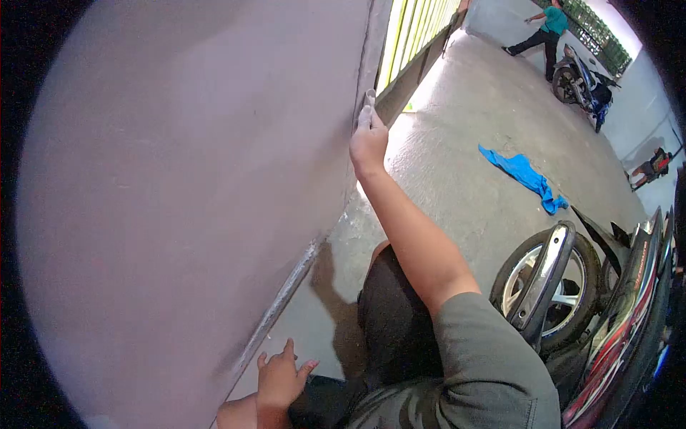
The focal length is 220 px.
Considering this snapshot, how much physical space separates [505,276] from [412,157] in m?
0.67

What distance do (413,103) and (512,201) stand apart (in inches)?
29.30

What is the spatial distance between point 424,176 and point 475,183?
0.28 meters

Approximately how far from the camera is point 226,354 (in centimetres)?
43.1

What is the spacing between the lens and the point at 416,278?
0.32m

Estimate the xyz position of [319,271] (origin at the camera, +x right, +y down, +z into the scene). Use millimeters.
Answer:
(-124, 192, 763)

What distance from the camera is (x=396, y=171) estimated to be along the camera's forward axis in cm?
92.9

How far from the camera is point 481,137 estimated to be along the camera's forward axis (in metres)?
1.05

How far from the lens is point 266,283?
524mm

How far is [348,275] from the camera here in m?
0.76

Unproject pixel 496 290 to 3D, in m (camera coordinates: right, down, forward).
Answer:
(0.591, 0.302, 0.745)

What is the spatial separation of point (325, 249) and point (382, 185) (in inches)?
20.11

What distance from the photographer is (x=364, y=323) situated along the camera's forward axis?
425 mm

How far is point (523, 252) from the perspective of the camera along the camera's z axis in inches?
28.24

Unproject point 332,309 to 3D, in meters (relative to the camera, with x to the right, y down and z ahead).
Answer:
(-0.075, 0.315, 0.711)

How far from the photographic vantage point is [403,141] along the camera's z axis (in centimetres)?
98.4

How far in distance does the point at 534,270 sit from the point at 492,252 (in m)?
0.38

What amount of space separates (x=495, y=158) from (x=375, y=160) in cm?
103.3
